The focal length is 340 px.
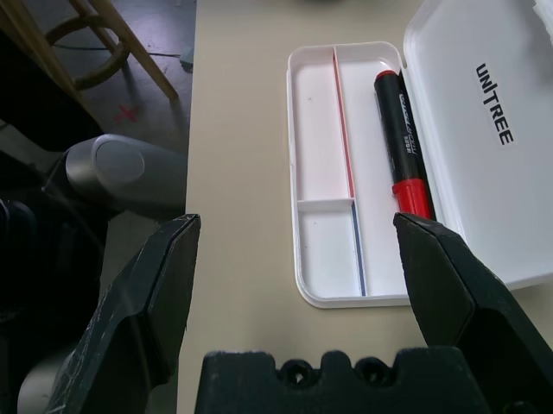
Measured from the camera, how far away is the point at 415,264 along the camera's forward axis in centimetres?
10.5

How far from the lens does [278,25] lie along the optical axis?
29.6cm

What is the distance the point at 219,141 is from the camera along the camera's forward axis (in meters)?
0.25

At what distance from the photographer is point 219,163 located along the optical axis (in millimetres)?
244

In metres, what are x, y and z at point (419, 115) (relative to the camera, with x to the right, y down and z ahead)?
(0.101, -0.062, 0.230)

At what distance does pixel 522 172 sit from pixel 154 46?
1.48m

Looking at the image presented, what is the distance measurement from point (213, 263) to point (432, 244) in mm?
146

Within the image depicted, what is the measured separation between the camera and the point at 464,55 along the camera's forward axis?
8.05 inches

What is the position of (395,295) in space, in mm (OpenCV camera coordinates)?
(70, 50, 190)

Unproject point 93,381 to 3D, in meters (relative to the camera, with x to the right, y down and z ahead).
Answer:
(-0.033, 0.033, 0.063)

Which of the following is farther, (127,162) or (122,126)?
(122,126)

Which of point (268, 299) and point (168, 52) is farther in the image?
point (168, 52)

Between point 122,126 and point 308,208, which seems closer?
point 308,208

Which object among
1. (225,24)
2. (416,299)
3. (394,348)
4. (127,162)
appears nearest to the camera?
(416,299)

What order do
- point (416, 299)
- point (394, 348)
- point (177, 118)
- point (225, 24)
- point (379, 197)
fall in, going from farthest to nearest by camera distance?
point (177, 118) → point (225, 24) → point (379, 197) → point (394, 348) → point (416, 299)

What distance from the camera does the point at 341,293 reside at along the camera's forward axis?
0.20 metres

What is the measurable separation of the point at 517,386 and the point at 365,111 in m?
0.21

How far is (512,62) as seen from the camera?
0.17 meters

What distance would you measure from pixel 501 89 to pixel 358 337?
154mm

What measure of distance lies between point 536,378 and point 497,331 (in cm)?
1.1

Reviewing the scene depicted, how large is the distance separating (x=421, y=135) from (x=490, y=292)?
6.60 inches

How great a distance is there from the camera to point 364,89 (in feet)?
0.84

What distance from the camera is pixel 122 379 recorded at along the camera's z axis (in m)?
0.07
